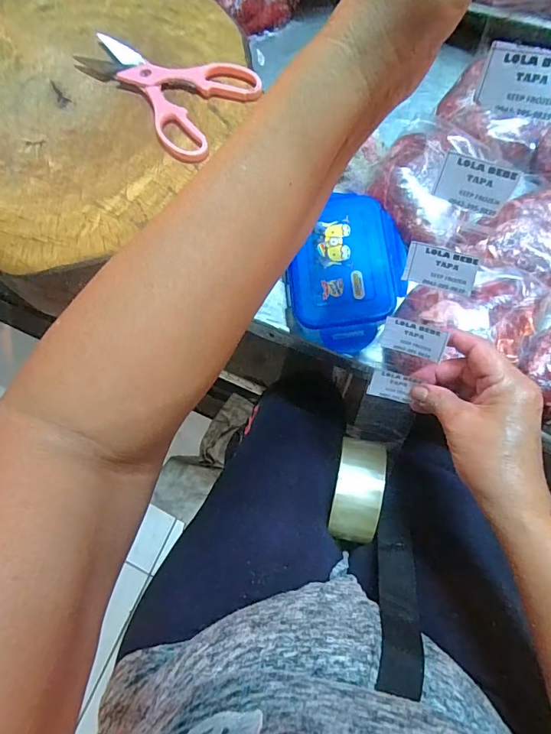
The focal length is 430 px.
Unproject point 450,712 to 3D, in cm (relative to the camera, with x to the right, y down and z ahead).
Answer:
(12.0, 23.7, 29.3)

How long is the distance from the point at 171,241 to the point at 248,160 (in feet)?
0.162

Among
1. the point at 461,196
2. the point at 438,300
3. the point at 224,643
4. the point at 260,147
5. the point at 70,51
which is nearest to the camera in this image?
the point at 260,147

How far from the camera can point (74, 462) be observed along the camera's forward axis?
18.7cm

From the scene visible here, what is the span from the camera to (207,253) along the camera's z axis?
194mm

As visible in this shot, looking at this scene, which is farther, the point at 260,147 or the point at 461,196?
the point at 461,196

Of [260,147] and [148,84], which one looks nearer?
[260,147]

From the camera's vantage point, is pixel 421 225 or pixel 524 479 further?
pixel 421 225

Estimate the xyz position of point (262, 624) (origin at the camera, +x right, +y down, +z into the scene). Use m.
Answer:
(-0.010, 0.202, 0.335)

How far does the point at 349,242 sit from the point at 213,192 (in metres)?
0.262

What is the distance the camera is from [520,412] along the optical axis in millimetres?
288

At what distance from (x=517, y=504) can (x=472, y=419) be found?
0.060 m

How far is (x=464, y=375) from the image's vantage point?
0.333 m

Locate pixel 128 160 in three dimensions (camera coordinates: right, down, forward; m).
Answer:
(-0.144, -0.202, 0.418)

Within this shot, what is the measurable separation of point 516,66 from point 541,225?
247 millimetres

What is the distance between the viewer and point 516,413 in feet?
0.947

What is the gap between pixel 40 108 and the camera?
44.6 centimetres

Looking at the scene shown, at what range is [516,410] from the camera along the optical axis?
0.950ft

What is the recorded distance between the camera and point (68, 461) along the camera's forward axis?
0.609 feet

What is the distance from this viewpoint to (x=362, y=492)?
44.6 centimetres

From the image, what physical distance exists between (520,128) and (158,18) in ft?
1.353

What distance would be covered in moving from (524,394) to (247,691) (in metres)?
0.258

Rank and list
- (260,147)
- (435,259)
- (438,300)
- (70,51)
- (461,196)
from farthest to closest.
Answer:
(70,51) → (438,300) → (435,259) → (461,196) → (260,147)
